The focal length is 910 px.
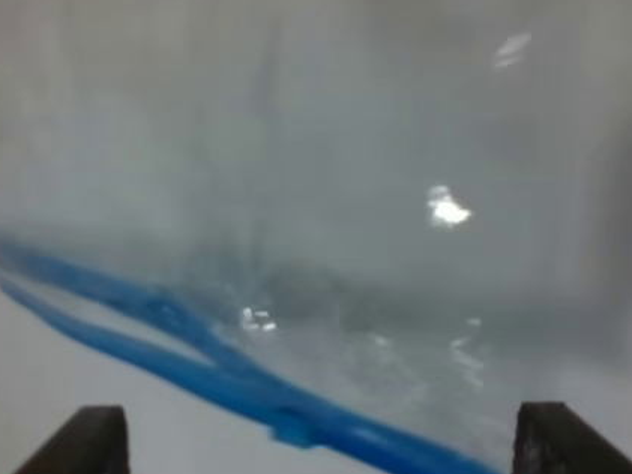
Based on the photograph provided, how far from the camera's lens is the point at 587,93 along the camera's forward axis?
0.119m

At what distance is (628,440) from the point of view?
0.126 m

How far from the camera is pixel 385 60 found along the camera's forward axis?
14.0cm

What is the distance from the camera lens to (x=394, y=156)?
14.3 cm

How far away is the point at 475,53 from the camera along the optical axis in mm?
129

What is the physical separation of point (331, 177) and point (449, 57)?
0.102 feet

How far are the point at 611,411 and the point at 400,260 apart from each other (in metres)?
0.039

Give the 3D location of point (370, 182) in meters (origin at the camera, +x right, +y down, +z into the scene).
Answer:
(0.009, -0.009, 0.147)

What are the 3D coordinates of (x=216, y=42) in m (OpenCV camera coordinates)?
(-0.018, -0.035, 0.166)

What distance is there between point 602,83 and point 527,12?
0.014 metres

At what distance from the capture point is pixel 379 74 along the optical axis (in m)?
0.141

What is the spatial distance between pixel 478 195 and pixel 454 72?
0.018 meters

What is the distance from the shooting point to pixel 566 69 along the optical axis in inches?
4.74

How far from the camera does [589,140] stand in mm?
120

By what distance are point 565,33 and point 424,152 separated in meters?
0.028

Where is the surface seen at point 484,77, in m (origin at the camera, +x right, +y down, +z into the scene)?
(0.024, -0.022, 0.129)

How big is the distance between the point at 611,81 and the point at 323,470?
90 mm

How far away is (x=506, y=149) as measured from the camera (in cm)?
12.9
